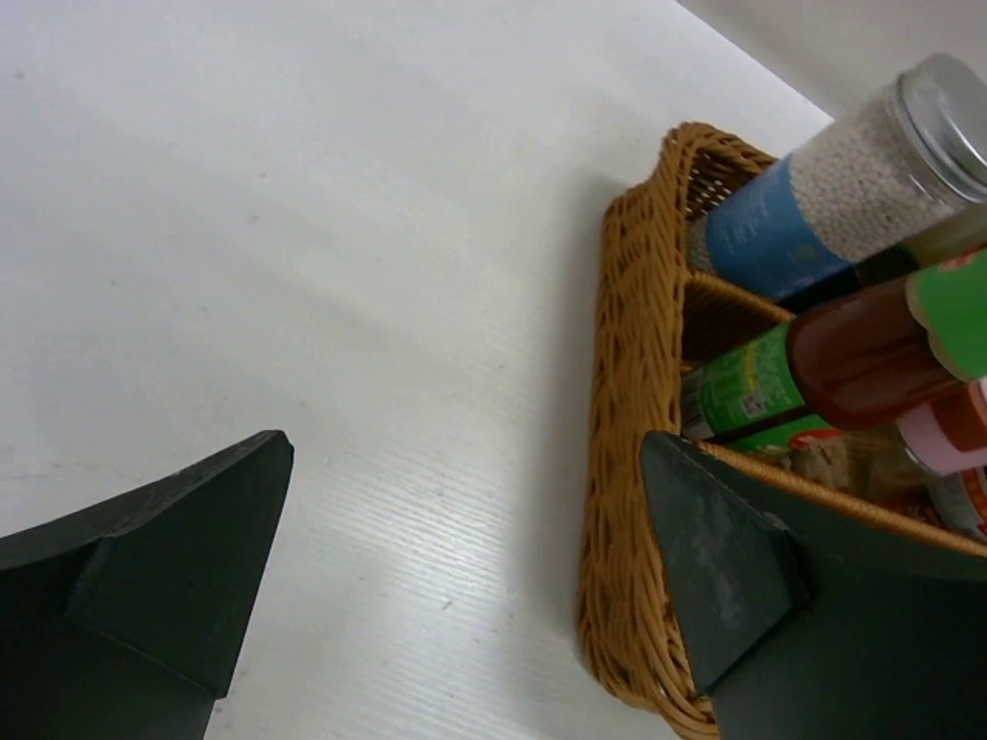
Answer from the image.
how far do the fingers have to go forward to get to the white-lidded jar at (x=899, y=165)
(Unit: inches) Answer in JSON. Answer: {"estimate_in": 4.8}
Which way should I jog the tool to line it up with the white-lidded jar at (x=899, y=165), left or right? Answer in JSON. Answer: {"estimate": "right"}
